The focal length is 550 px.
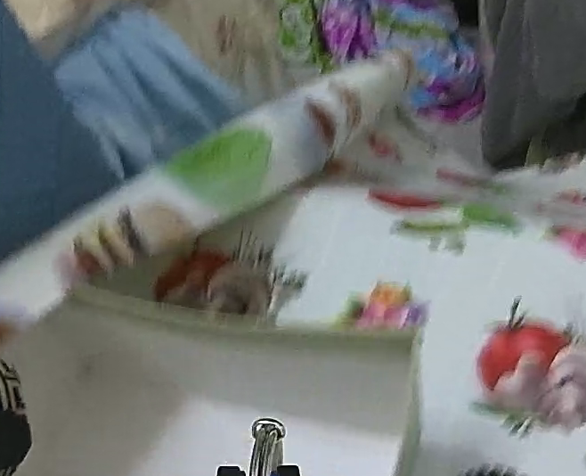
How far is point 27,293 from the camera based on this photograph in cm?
25.9

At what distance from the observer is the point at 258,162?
1.325 ft

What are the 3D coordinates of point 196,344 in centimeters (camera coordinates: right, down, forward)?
(-4.7, 5.1, 25.8)

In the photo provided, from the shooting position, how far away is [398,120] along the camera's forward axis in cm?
73.9

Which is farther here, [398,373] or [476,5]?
[476,5]

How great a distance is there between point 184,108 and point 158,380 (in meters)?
0.33

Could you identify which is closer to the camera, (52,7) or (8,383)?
(8,383)

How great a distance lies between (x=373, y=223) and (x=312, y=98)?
0.517 feet

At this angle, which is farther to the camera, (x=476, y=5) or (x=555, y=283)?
(x=476, y=5)

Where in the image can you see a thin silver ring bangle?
(267, 438)

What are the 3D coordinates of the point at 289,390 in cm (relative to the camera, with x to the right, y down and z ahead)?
(-0.1, 7.7, 27.0)

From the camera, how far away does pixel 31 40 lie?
0.37 meters

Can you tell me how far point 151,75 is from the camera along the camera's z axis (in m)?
0.53

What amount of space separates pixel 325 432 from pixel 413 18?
1.19 m

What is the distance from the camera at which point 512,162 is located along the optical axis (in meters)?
0.91

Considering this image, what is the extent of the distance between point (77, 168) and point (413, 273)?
27.3 centimetres

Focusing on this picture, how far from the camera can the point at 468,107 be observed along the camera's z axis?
3.838 ft

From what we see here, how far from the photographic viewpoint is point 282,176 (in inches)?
16.65
